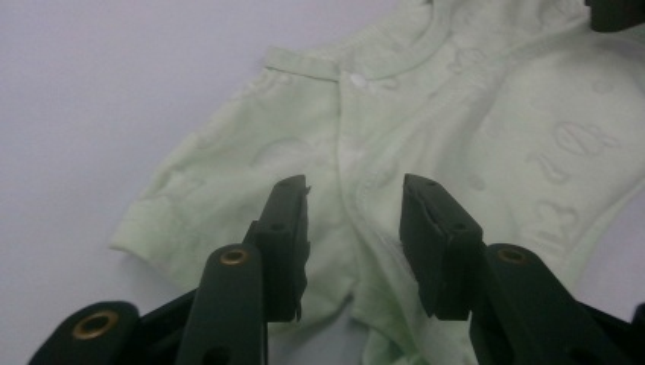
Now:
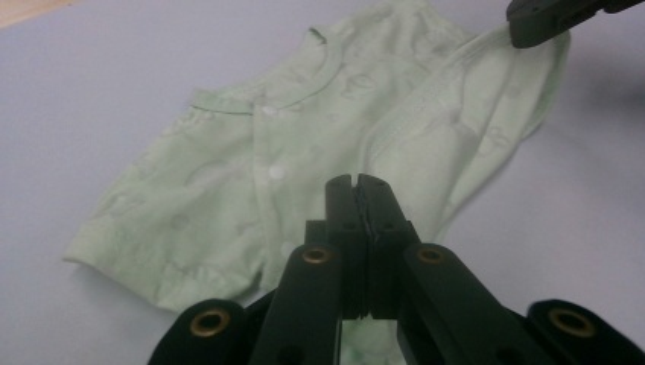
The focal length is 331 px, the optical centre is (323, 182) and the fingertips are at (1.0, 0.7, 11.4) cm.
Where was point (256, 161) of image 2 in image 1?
[342, 142]
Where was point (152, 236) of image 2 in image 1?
[215, 229]
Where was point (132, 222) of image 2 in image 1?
[192, 208]
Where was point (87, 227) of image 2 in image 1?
[138, 209]
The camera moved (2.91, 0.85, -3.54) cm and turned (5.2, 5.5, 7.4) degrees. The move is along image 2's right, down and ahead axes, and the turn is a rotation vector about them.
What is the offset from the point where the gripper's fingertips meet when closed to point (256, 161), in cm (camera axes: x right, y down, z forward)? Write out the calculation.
Same point in image 1: (342, 142)
Lens distortion: small
Corrected for the turn = (342, 142) rotated by (-5.2, -5.5, -7.4) degrees = (307, 172)
Shift in x = 307 − 256 = 51 px
Pixels from centre = 307 − 323 = -16 px
Depth = (focal length × move right − pixels from centre × move ahead) / shift = (331 × 2.91 − (-16) × (-3.54)) / 51 = (963.21 − 56.64) / 51 = 906.57 / 51 = 17.8 cm
Right of the camera = (x − centre x) × depth / focal length = (256 − 323) × 17.8 / 331 = -3.6 cm
Down from the camera = (y − centre y) × depth / focal length = (161 − 182) × 17.8 / 331 = -1.1 cm
Offset = (right, down, depth) − fingertips = (-3.6, -1.1, 17.8) − (1.0, 0.7, 11.4) = (-4.6, -1.8, 6.4) cm
Would the fingertips close on that exact spot? no
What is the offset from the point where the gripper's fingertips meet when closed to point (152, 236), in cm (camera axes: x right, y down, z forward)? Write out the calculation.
Same point in image 1: (215, 229)
Lens distortion: small
Corrected for the turn = (215, 229) rotated by (-5.2, -5.5, -7.4) degrees = (186, 279)
Shift in y = 279 − 236 = 43 px
Pixels from centre = 279 − 182 = 97 px
Depth = (focal length × move down − pixels from centre × move ahead) / shift = (331 × 0.85 − 97 × (-3.54)) / 43 = (281.35 − (-343.38)) / 43 = 624.73 / 43 = 14.5 cm
Right of the camera = (x − centre x) × depth / focal length = (152 − 323) × 14.5 / 331 = -7.5 cm
Down from the camera = (y − centre y) × depth / focal length = (236 − 182) × 14.5 / 331 = 2.4 cm
Offset = (right, down, depth) − fingertips = (-7.5, 2.4, 14.5) − (1.0, 0.7, 11.4) = (-8.5, 1.7, 3.1) cm
Would the fingertips close on that exact spot? no
